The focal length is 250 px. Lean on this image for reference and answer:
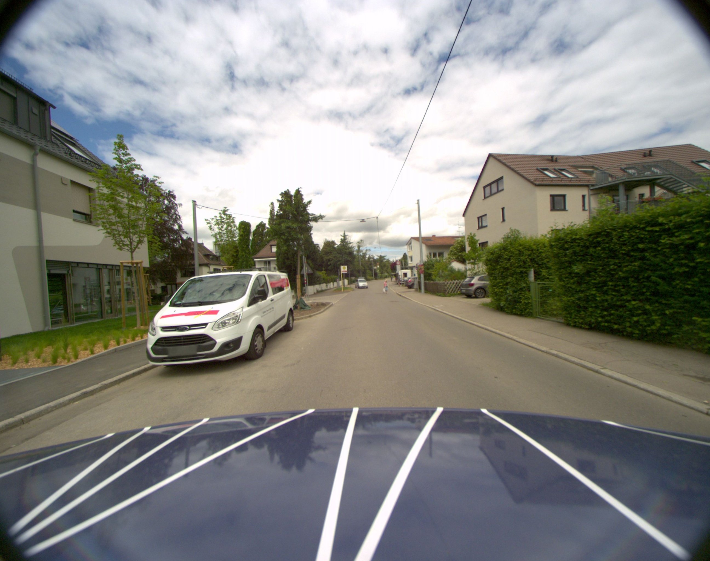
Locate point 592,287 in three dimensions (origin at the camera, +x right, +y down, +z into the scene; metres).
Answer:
(5.50, 0.09, 5.81)

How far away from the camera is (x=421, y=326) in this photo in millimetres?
8689

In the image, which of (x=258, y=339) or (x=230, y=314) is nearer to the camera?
(x=230, y=314)

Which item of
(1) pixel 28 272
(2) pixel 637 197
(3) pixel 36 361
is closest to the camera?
(3) pixel 36 361

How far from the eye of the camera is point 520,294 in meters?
8.52

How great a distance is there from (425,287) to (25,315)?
2353 centimetres

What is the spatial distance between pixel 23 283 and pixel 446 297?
66.0ft

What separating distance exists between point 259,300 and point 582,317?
7812 mm

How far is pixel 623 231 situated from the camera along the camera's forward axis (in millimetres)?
4906

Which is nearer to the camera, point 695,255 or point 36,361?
point 695,255

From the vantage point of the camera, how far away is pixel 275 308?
6653mm

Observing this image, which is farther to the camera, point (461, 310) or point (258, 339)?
point (461, 310)

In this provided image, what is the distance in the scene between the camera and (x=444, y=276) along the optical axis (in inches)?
783

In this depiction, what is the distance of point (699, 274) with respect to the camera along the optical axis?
3977 mm

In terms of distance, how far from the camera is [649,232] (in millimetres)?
4566

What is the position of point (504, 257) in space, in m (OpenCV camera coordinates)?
(5.30, -0.91, 8.93)

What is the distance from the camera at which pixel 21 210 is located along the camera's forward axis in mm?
8847

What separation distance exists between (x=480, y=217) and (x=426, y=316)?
20057 mm

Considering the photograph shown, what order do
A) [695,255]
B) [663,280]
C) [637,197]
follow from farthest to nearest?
[637,197]
[663,280]
[695,255]

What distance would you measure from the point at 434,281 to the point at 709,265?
19498 mm

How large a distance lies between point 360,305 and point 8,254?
48.4 ft

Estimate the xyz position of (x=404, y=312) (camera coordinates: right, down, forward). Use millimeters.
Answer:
(2394, 1468, 12511)

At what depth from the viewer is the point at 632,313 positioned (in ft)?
16.3
